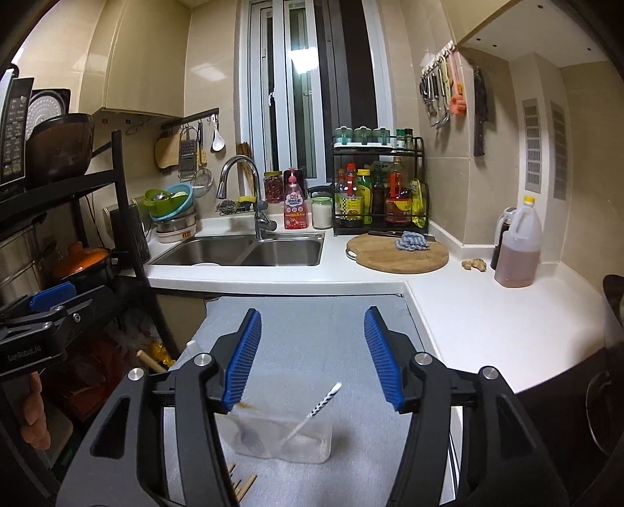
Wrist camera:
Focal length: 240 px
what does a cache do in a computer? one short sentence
It keeps frequently used data close at hand so it can be fetched faster.
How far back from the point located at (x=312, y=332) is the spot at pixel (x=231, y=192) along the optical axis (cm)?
63.1 centimeters.
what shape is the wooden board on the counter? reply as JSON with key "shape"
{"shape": "round"}
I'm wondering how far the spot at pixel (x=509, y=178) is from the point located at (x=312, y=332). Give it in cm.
74.2 centimeters.
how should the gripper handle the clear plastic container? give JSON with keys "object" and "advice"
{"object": "clear plastic container", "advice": "Grip gently so the thin walls don't flex, and keep it level so the striped stick in it doesn't fall out."}
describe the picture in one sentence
A kitchen seen past two black gripper fingers with blue pads, with a clear plastic container on a grey surface in front and a white counter, double sink, spice rack and window behind.
